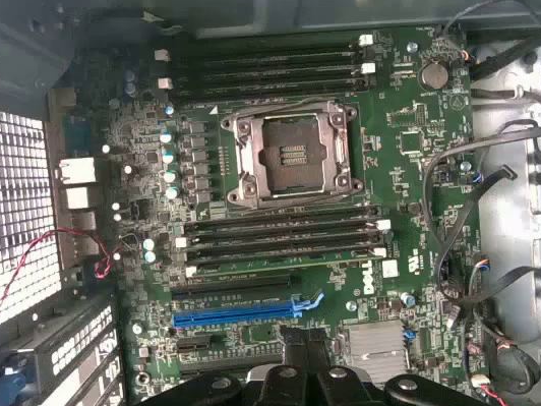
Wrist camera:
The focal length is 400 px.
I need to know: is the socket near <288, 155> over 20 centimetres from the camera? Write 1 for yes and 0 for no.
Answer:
1
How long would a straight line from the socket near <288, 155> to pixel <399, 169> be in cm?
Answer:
About 8.7 centimetres apart.
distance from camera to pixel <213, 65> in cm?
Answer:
About 30.2 centimetres from the camera.
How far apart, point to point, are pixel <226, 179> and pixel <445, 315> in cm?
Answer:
I'd say 20.4 centimetres.
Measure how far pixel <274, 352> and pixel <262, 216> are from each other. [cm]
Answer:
I get 10.8 centimetres.
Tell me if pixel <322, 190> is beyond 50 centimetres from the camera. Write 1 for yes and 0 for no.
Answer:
0
